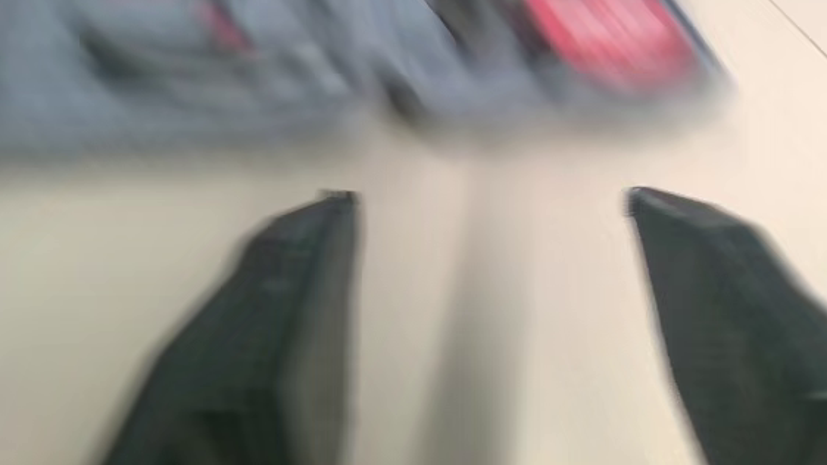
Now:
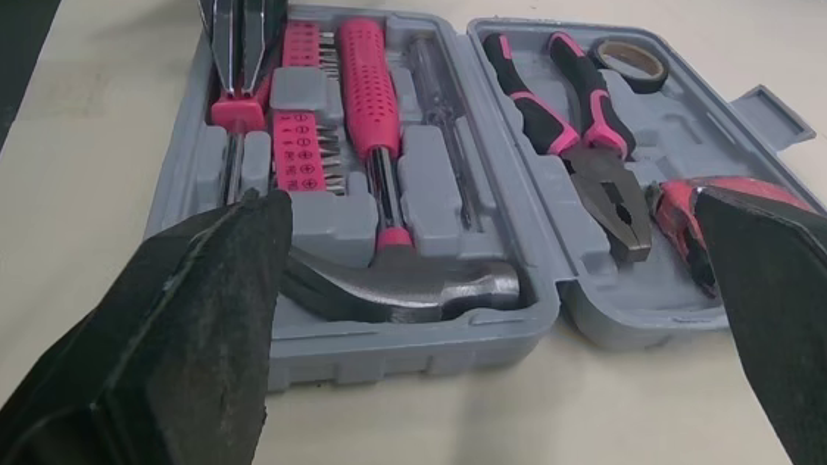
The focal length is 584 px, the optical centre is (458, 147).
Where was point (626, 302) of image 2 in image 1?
[459, 90]
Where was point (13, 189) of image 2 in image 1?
out of view
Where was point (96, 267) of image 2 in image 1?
out of view
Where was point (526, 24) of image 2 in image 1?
out of view
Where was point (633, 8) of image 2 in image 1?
out of view
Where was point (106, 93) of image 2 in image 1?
out of view
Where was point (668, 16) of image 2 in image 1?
out of view
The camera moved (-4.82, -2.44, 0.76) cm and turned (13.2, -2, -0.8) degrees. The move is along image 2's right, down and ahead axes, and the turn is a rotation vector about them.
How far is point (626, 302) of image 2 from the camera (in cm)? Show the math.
Same point in image 1: (459, 90)
Lens distortion: small
Corrected for the turn = (459, 90) rotated by (-13.2, 2, 0.8) degrees = (479, 225)
Shift in x = 479 - 626 = -147 px
Pixels from centre = 479 - 458 = 21 px
Depth = (focal length × move right - pixels from centre × move ahead) / shift = (584 × (-4.82) - 21 × 0.76) / (-147) = (-2814.88 - 15.96) / (-147) = -2830.84 / (-147) = 19.3 cm
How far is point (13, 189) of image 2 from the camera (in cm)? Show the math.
Same point in image 1: out of view, so can't triangulate
Depth ≈ 19.6 cm
